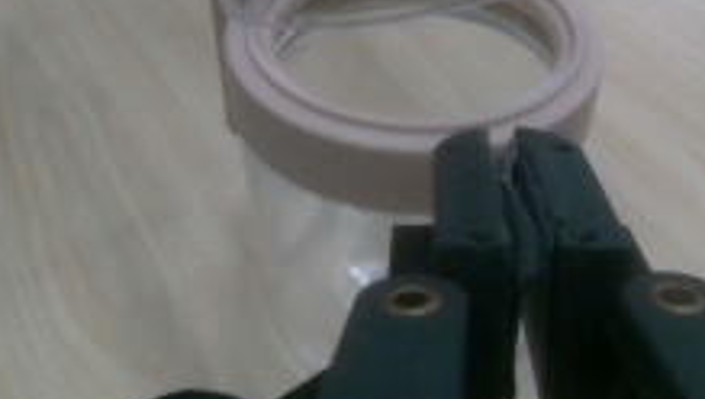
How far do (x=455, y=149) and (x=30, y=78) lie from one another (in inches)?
9.24

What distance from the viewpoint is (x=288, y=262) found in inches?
8.60

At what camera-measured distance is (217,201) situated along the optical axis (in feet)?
0.782

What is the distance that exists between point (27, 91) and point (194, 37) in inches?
2.66

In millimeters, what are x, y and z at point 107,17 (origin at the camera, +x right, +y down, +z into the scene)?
(-105, -80, 312)

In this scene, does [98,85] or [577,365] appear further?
[98,85]

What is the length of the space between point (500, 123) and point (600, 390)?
4.5 cm

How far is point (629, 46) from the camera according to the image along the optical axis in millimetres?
299

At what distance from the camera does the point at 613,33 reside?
1.005ft

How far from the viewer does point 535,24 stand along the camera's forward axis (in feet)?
0.497

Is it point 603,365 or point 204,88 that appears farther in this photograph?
point 204,88

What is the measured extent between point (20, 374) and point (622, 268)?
173 mm

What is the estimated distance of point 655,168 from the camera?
0.246 m

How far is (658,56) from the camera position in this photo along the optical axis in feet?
0.965

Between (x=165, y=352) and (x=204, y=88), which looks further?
(x=204, y=88)

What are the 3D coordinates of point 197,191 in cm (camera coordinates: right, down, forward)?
(-5.1, -0.3, 24.2)

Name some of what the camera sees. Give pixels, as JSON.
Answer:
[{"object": "pale pink collar", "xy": [400, 117]}]

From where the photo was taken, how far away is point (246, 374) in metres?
0.194
